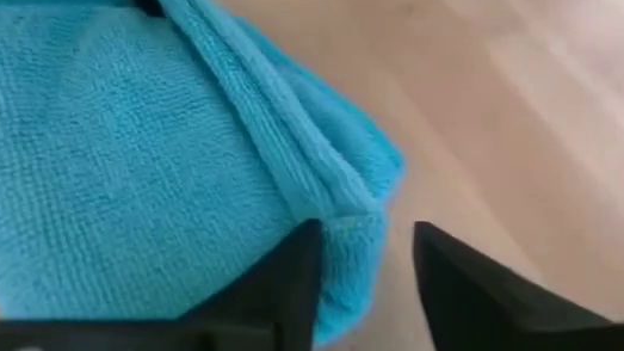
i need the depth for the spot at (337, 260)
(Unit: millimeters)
Depth: 107 millimeters.

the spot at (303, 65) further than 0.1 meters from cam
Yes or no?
Yes.

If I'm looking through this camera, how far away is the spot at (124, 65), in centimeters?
That's 13.3 centimeters.

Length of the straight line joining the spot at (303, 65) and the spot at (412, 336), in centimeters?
My estimate is 10.7 centimeters.

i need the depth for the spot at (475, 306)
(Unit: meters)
Depth: 0.067 meters.

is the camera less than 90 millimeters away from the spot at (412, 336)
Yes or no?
No.

